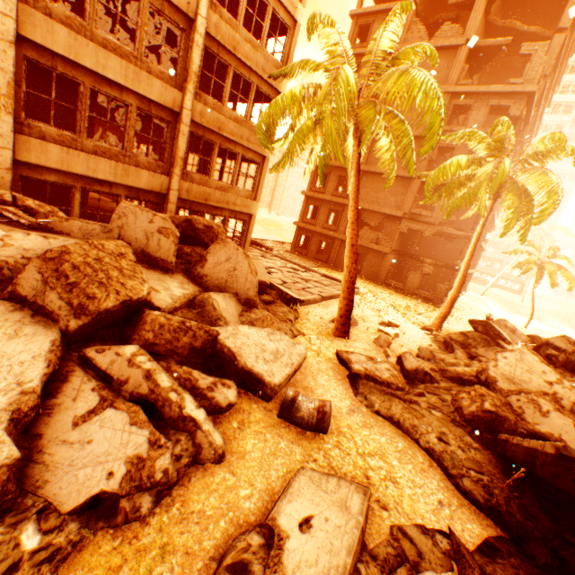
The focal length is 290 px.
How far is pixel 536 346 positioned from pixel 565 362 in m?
1.85

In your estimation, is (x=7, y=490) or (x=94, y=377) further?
(x=94, y=377)

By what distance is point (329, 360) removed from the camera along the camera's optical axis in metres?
7.55

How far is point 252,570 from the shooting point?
9.20ft

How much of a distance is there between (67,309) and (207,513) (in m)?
3.50

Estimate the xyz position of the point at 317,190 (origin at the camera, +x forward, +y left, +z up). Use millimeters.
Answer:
(28297, -2962, 9506)

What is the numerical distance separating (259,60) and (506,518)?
53.7ft

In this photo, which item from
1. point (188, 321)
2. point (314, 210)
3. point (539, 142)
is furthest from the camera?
point (314, 210)

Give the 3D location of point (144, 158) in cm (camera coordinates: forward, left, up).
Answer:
(1056, 526, 474)

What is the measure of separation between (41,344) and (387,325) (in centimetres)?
1030

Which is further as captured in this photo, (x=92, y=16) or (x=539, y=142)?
(x=539, y=142)

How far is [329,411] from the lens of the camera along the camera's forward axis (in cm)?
476

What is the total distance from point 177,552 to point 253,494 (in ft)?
3.25

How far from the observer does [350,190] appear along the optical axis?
1121 cm

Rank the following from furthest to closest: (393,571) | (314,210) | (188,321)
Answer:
(314,210)
(188,321)
(393,571)

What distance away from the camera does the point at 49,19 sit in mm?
7461

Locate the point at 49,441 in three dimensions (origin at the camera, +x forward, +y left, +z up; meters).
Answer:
(3.51, 2.90, -1.88)

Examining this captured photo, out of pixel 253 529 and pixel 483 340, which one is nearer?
pixel 253 529

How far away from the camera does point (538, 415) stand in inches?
226

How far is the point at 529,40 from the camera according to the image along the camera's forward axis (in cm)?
2261

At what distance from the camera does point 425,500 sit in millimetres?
4355

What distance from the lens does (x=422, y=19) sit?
2405 centimetres

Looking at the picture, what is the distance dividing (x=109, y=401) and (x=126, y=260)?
2.56m
